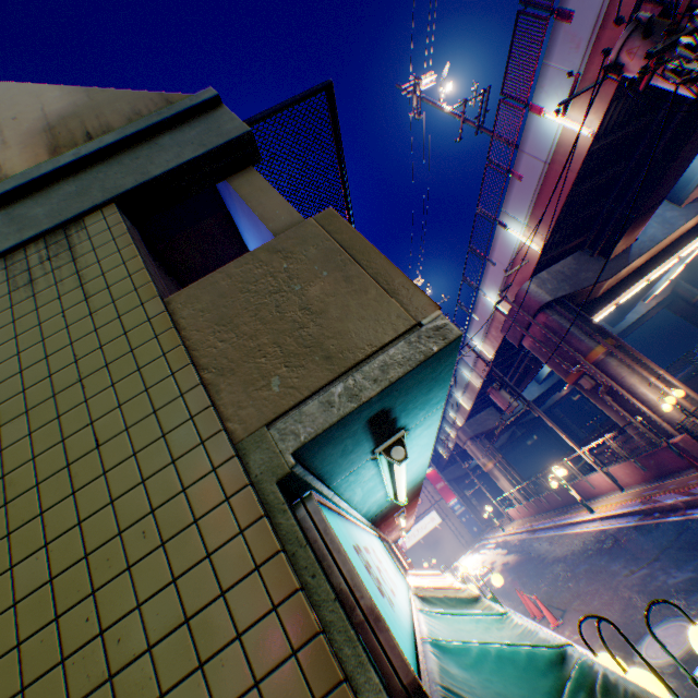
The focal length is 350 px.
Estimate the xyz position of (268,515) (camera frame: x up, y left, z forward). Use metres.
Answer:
(-0.65, 0.31, 1.37)

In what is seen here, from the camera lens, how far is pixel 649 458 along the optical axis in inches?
543

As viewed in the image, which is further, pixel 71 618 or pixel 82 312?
pixel 82 312

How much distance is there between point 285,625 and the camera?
3.79 feet

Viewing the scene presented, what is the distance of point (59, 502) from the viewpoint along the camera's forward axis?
147 centimetres

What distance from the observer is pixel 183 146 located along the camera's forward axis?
8.96 feet

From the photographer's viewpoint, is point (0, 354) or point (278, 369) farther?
point (0, 354)

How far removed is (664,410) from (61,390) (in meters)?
17.8

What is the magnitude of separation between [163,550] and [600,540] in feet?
56.2

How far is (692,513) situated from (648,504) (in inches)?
97.0

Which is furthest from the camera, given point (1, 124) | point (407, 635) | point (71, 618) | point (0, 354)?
point (1, 124)

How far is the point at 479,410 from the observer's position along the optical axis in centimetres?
3609

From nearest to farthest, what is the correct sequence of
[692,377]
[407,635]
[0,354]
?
[407,635], [0,354], [692,377]

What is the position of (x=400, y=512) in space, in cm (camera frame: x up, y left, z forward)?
(-293, -93, 627)

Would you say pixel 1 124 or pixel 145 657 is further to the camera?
pixel 1 124

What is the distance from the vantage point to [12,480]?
61.1 inches

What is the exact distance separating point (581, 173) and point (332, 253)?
15279 mm

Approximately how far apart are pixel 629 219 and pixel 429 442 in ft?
57.5

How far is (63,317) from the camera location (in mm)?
2018

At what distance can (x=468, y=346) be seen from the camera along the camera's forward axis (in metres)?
20.7

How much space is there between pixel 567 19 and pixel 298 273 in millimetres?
13709

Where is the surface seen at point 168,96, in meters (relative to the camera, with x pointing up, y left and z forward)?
(2.39, 1.71, 3.31)

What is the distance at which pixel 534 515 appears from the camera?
1049 inches
